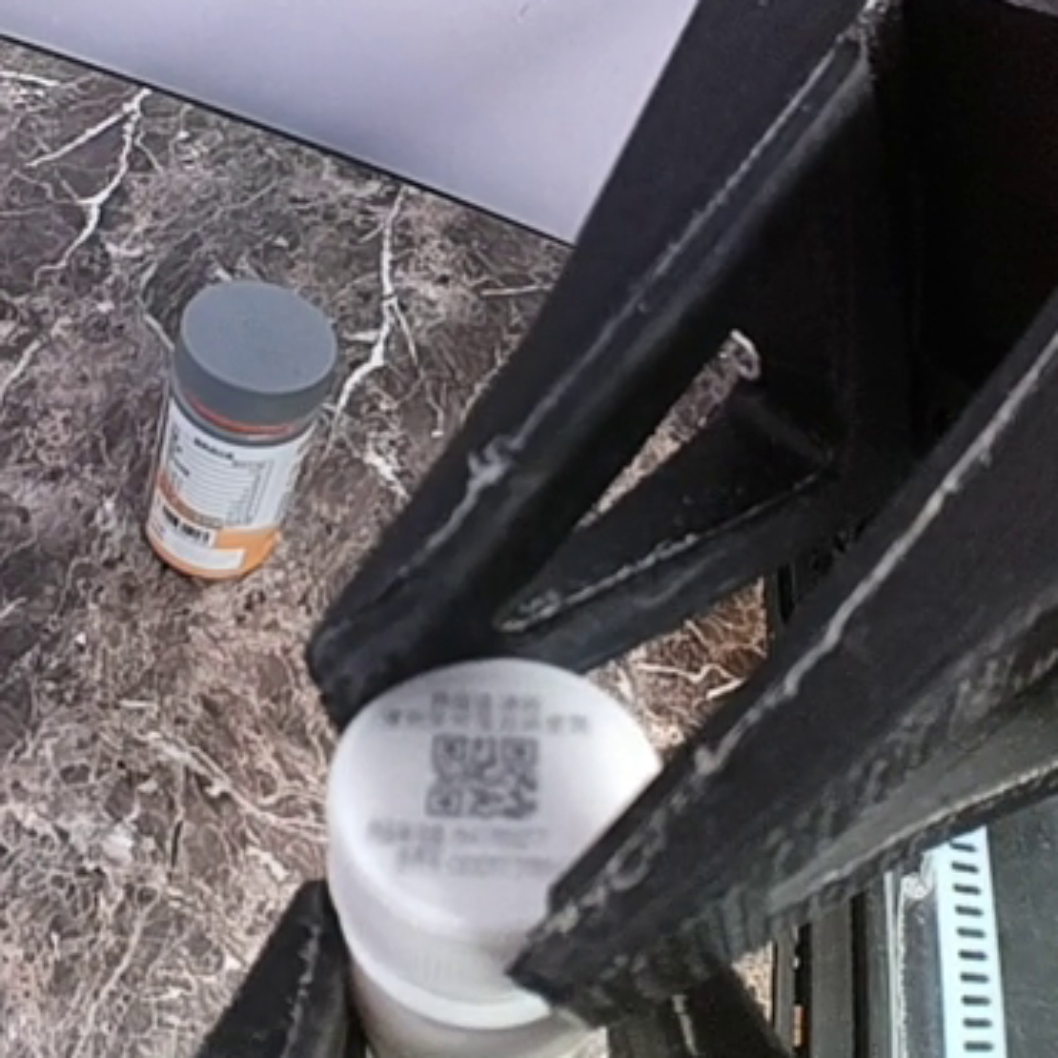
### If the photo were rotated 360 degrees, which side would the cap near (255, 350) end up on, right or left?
left

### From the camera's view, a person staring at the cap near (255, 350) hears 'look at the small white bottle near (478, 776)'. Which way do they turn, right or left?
right

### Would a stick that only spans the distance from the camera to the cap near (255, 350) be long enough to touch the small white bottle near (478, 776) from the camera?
yes

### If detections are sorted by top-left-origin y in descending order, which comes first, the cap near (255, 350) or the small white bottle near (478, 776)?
the small white bottle

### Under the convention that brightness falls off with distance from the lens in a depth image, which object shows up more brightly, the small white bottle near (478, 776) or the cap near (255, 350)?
the small white bottle

